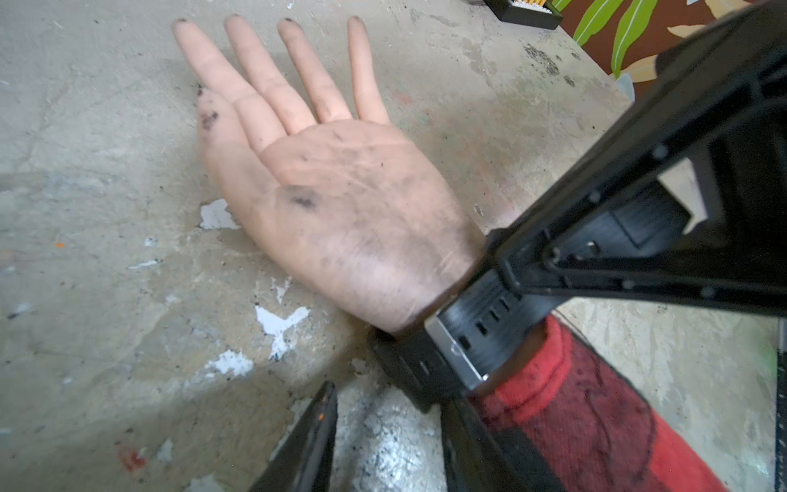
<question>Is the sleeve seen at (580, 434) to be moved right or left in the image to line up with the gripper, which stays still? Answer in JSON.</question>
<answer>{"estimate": "left"}</answer>
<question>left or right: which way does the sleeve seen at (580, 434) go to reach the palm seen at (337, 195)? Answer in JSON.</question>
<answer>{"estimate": "left"}</answer>
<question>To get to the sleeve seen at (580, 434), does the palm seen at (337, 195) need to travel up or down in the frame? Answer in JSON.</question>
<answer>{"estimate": "down"}</answer>
